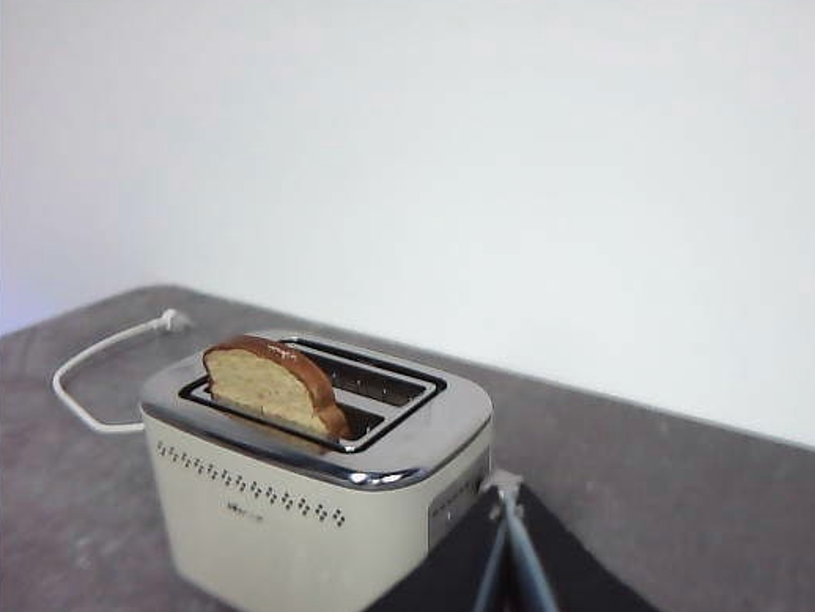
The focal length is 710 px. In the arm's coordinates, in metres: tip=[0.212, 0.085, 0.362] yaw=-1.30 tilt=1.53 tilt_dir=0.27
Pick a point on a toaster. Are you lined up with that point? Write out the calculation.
Toaster: pixel (315, 471)
Spot straight below the gripper: below the picture
Gap right in the picture ≈ -0.104 m
Gap up in the picture ≈ 0.277 m
Picture right, in the arm's axes = (cos(yaw), sin(yaw)) = (cos(-1.30), sin(-1.30)) = (0.267, -0.964)
Picture up, in the arm's axes = (-sin(yaw), cos(yaw)) = (0.964, 0.267)
Move = gap right × picture right + gap up × picture up = -0.104 × (0.267, -0.964) + 0.277 × (0.964, 0.267) = (0.239, 0.174) m
New position = tip + move = (0.212, 0.085) + (0.239, 0.174) = (0.451, 0.259) m
Distance to move = √(0.239² + 0.174²) = 0.296 m
Lined up (within 0.02 m)? 0.296 ≥ 0.02, so no
